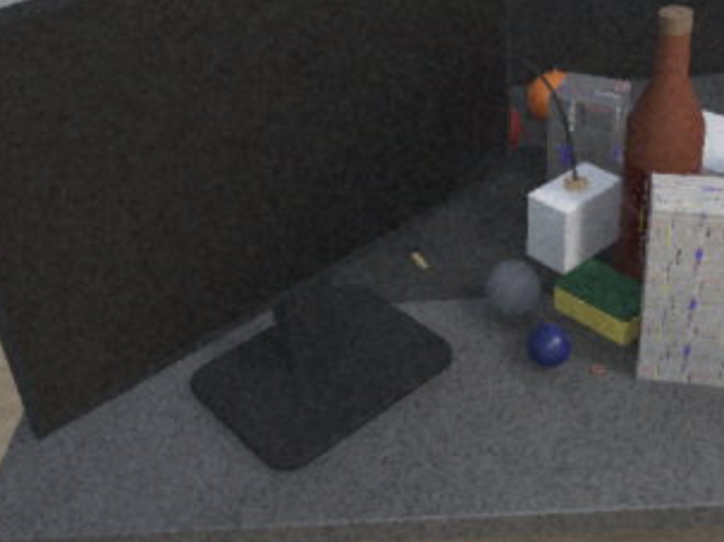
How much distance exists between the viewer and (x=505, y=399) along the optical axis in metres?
0.910

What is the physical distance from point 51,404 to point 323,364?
0.281 m

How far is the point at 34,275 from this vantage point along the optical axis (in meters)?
0.697

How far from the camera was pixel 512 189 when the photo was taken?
119.4cm

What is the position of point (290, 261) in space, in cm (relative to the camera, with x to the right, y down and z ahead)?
(-6.3, -0.9, 86.0)

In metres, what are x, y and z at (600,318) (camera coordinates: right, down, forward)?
(0.236, 0.047, 0.957)

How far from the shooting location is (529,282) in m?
0.969

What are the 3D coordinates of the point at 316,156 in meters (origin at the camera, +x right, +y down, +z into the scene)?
(-0.039, -0.099, 0.826)

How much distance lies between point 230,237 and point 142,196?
9.8cm

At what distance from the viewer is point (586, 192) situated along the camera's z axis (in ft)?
3.363

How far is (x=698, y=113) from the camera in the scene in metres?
0.902

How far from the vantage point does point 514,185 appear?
120.2 cm

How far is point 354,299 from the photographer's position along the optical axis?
3.380 feet

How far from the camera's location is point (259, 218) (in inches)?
32.03
